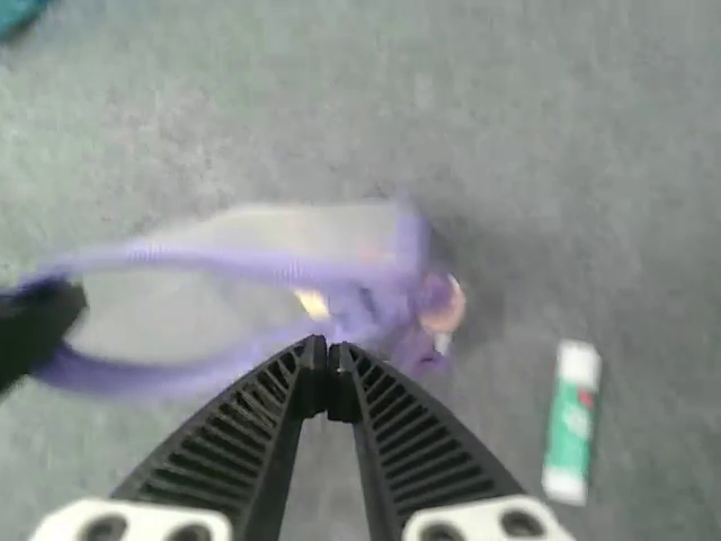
Q: Please report the distance between the lens and the green-and-white stick. (in inches) Leave out the unit.
A: 11.2
Q: Could you tell me how long the green-and-white stick is in the real world? (in inches) Leave out the unit.
A: 3.5
